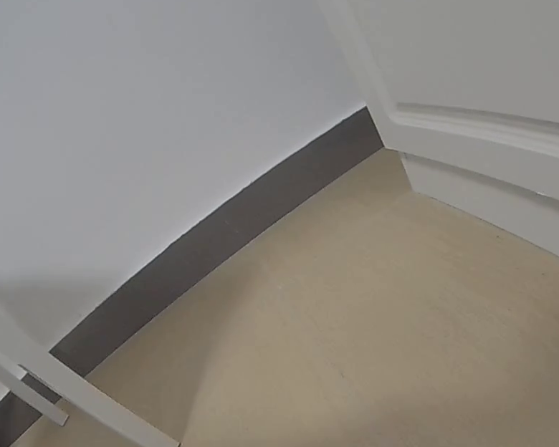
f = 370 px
- Between pixel (434,99) and pixel (145,180), which is nearer the lens?
- Pixel (434,99).
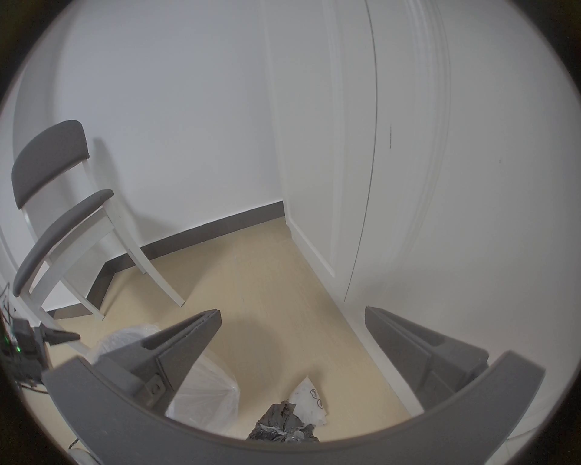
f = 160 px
- Between pixel (403,276) and pixel (285,145), which is nearer the lens?
- Pixel (403,276).
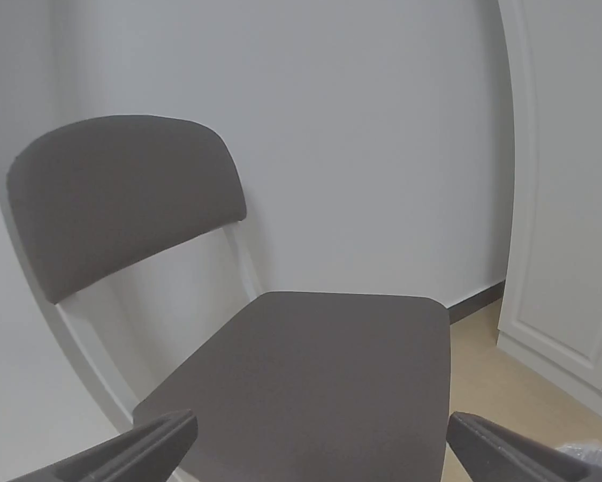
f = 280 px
- Between pixel (204,149) and pixel (133,214), which is nearer the lens?
- Pixel (133,214).
